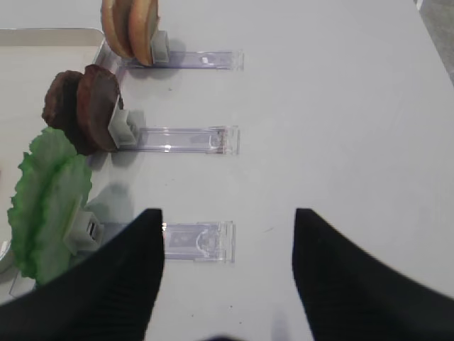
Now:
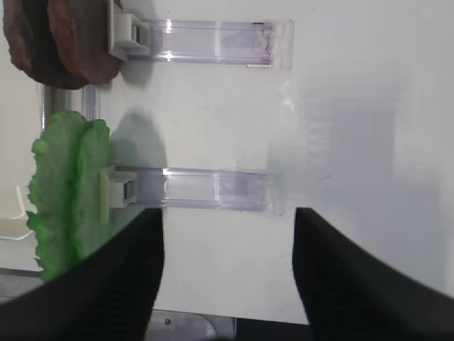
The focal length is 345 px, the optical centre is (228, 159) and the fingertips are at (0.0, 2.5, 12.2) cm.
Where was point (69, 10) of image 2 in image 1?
[92, 83]
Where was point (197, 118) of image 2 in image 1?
[164, 187]
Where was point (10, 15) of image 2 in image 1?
[53, 87]
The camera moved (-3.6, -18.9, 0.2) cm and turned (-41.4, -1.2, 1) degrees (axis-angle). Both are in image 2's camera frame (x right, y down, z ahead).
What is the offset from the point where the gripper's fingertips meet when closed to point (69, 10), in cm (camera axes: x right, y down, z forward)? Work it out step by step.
In image 1: (92, 83)
Lens distortion: small
Without the rotation = (92, 83) rotated by (41.4, 1.2, -1) degrees = (11, -303)
Parallax in y = -303 - 10 = -313 px
Pixels from centre = -303 - 159 = -462 px
Depth = (focal length × move down - pixels from centre × move ahead) / parallax = (345 × (-18.9) - (-462) × 0.2) / (-313) = (-6520.5 - (-92.4)) / (-313) = -6428.1 / (-313) = 20.5 cm
Right of the camera = (x - centre x) × depth / focal length = (69 - 228) × 20.5 / 345 = -9.4 cm
Down from the camera = (y - centre y) × depth / focal length = (10 - 159) × 20.5 / 345 = -8.9 cm
Offset = (right, down, depth) - fingertips = (-9.4, -8.9, 20.5) - (0.0, 2.5, 12.2) = (-9.4, -11.4, 8.3) cm
Between the fingers? no
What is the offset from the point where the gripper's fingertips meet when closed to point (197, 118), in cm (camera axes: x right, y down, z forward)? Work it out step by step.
In image 1: (164, 187)
Lens distortion: small
Without the rotation = (164, 187) rotated by (41.4, 1.2, -1) degrees = (155, -97)
Parallax in y = -97 - 118 = -215 px
Pixels from centre = -97 - 159 = -256 px
Depth = (focal length × move down - pixels from centre × move ahead) / parallax = (345 × (-18.9) - (-256) × 0.2) / (-215) = (-6520.5 - (-51.2)) / (-215) = -6469.3 / (-215) = 30.1 cm
Right of the camera = (x - centre x) × depth / focal length = (197 - 228) × 30.1 / 345 = -2.7 cm
Down from the camera = (y - centre y) × depth / focal length = (118 - 159) × 30.1 / 345 = -3.6 cm
Offset = (right, down, depth) - fingertips = (-2.7, -3.6, 30.1) - (0.0, 2.5, 12.2) = (-2.7, -6.1, 17.9) cm
Between the fingers? no
